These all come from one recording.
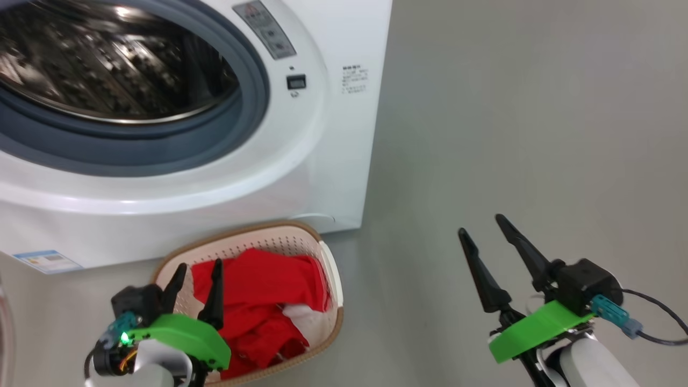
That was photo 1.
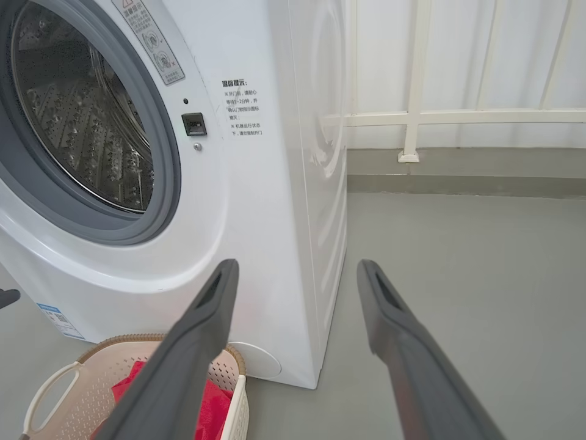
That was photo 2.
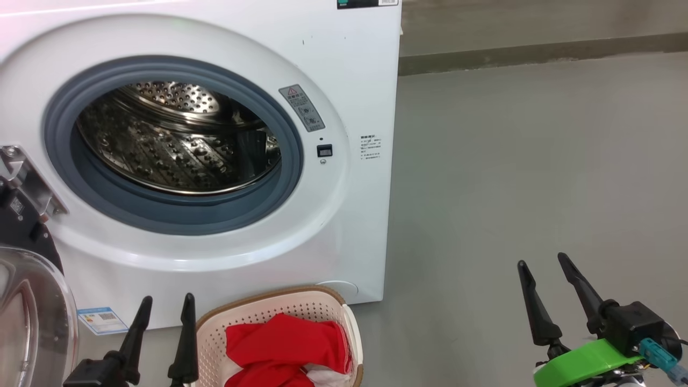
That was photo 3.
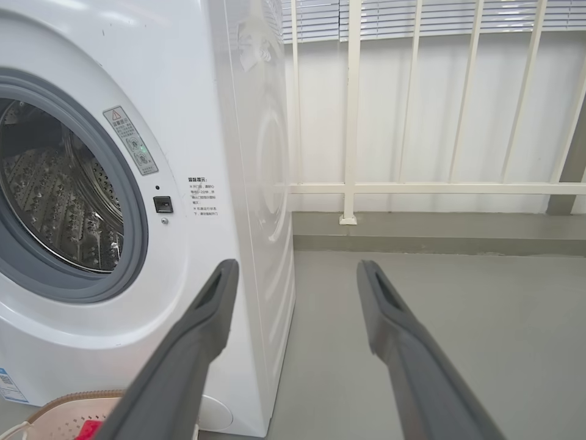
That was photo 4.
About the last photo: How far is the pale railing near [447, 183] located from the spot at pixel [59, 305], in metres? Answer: It comes to 1.177 m.
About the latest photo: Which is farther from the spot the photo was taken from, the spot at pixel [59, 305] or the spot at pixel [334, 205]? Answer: The spot at pixel [334, 205] lies farther out.
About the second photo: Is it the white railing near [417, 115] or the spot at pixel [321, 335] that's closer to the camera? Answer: The spot at pixel [321, 335], by the look of it.
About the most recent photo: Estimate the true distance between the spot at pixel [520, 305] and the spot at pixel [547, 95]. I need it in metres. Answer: ~0.738 m
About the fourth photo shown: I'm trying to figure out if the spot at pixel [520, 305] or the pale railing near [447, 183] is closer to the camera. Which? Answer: That would be the spot at pixel [520, 305].
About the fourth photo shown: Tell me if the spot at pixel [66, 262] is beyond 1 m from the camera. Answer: no
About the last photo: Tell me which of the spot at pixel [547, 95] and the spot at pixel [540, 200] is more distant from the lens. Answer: The spot at pixel [540, 200].
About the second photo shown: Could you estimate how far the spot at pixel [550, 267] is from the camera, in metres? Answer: About 0.672 m from the camera.
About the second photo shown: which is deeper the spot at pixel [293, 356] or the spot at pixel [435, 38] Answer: The spot at pixel [435, 38] is the farther one.
